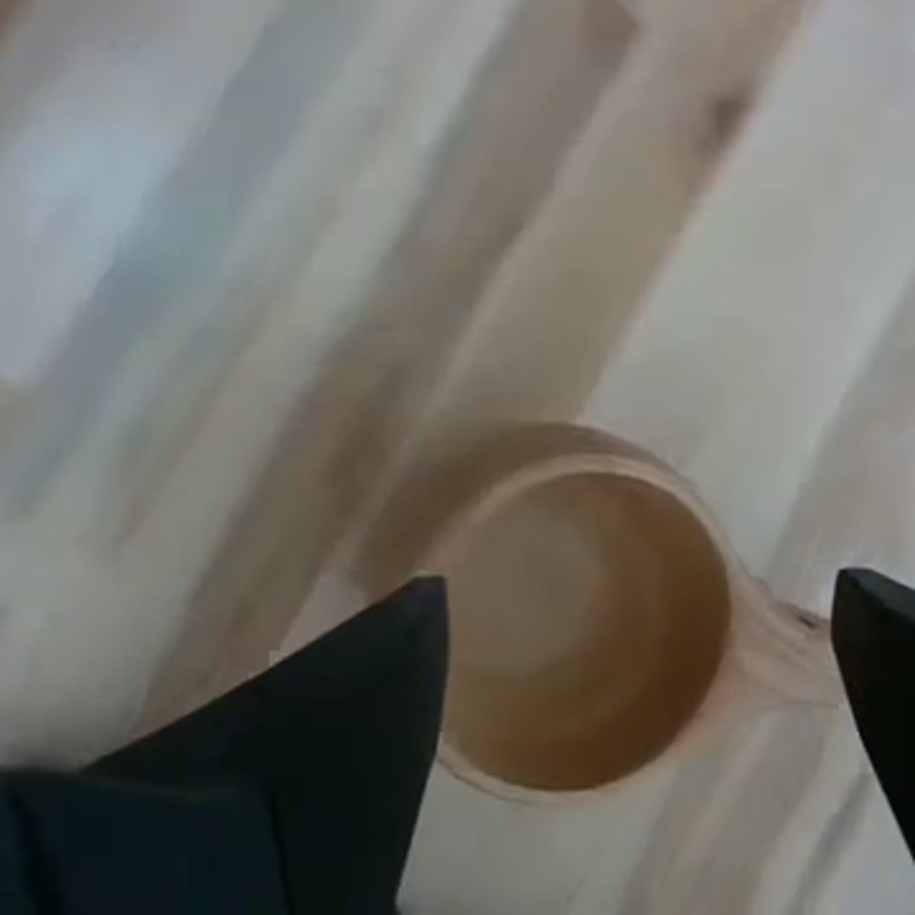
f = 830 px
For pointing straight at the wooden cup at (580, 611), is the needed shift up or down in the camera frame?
down
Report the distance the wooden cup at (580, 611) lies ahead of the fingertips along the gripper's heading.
approx. 14.0 cm
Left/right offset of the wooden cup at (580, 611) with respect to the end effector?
0.5 cm to the left
